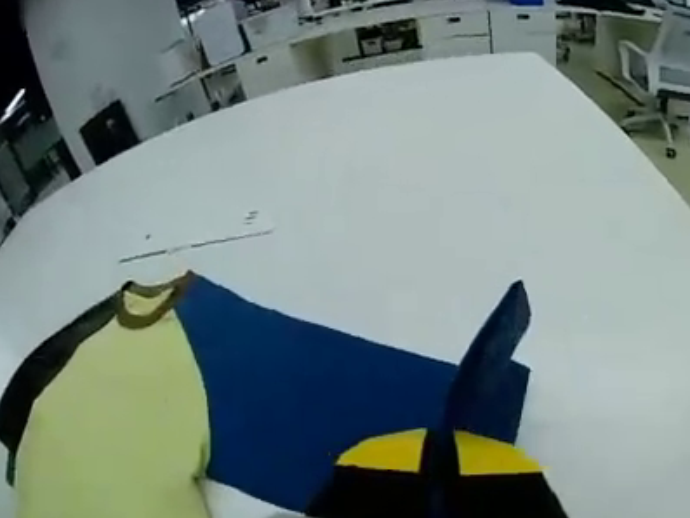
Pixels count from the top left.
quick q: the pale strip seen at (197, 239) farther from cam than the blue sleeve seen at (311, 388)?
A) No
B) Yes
B) Yes
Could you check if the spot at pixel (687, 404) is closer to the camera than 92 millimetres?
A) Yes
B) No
B) No
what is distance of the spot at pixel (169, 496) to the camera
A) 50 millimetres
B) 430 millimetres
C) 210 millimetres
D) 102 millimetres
C) 210 millimetres
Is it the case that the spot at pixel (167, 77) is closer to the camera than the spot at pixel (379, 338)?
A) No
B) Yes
A) No
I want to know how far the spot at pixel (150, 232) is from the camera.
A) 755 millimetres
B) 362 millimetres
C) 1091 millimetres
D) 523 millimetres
D) 523 millimetres
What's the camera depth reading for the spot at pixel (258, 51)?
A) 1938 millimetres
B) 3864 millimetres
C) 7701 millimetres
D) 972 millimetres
A) 1938 millimetres
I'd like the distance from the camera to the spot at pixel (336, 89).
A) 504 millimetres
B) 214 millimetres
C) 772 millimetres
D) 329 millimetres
C) 772 millimetres
